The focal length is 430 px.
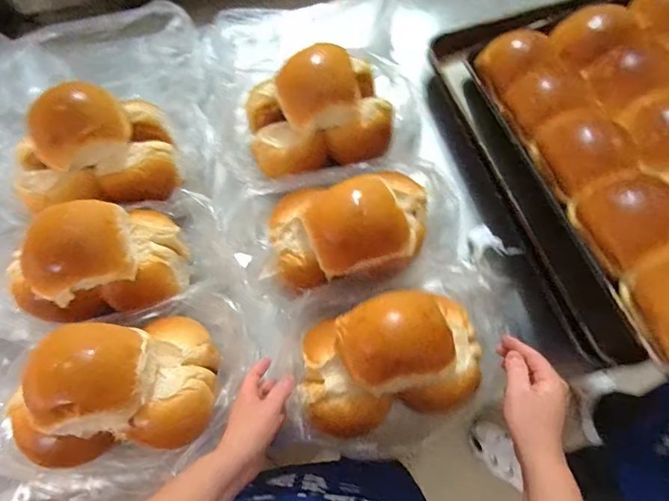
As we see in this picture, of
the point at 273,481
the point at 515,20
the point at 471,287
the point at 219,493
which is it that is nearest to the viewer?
the point at 219,493

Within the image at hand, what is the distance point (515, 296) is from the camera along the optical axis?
0.655 meters

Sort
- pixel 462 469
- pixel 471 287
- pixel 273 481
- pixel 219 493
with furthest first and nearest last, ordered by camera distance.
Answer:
pixel 462 469 → pixel 273 481 → pixel 471 287 → pixel 219 493

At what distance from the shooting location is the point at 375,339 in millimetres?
462

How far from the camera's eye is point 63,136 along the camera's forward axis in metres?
0.585

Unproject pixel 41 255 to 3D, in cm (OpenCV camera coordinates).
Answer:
(-35.7, 0.6, 52.3)

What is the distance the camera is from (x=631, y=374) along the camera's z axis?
1138 millimetres

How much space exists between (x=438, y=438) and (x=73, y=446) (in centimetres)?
101.2

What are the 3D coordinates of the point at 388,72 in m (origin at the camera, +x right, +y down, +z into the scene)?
(0.095, -0.310, 0.749)

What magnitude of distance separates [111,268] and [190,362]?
15.3 centimetres

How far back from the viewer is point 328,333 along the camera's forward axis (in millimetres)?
543

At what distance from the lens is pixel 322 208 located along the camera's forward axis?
54.7cm

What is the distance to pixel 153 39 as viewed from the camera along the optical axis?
808 mm

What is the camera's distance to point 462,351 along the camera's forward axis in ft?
1.686

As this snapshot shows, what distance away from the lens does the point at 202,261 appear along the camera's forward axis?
0.689 metres

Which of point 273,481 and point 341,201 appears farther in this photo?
point 273,481

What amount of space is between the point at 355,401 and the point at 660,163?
0.503 meters

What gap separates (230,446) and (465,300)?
35.9 centimetres

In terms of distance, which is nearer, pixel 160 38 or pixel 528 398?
pixel 528 398

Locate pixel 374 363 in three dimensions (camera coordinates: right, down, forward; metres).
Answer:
(0.043, 0.122, 0.463)

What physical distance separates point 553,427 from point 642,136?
41.3 cm

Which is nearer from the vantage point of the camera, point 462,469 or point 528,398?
point 528,398

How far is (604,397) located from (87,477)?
4.179 feet
